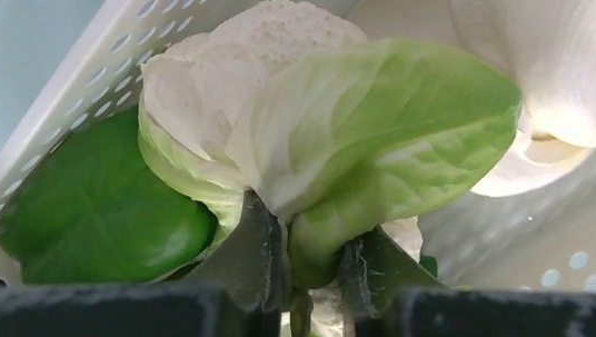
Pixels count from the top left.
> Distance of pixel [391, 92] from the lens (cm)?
around 9.9 cm
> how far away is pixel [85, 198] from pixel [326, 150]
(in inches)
around 4.5 in
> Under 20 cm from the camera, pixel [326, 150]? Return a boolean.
true
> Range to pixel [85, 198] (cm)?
around 17.6 cm
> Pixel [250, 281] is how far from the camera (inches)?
around 3.1 in
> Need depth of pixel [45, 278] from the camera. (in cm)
around 18.3 cm
